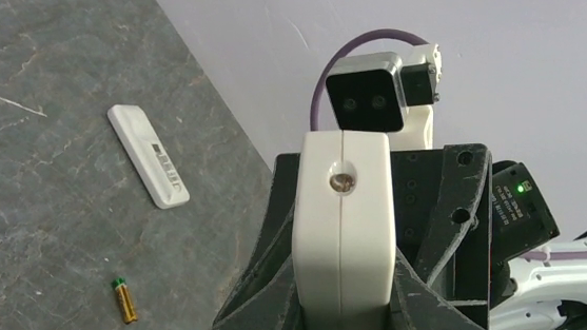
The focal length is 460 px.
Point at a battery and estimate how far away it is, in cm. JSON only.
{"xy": [129, 314], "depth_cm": 41.2}
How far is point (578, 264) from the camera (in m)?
0.440
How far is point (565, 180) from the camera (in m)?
0.748
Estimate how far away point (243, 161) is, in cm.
72.9
